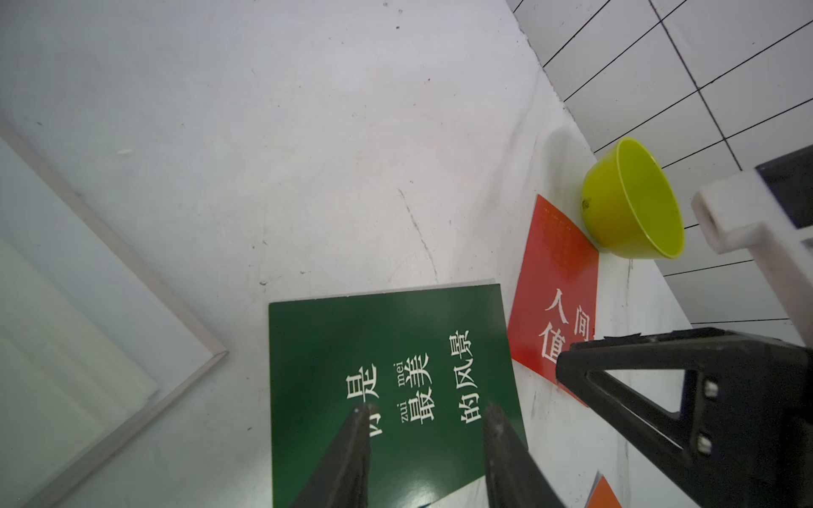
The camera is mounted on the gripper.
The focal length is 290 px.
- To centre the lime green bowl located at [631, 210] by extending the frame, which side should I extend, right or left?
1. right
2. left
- 1
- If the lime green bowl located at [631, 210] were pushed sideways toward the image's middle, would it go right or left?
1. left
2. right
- 1
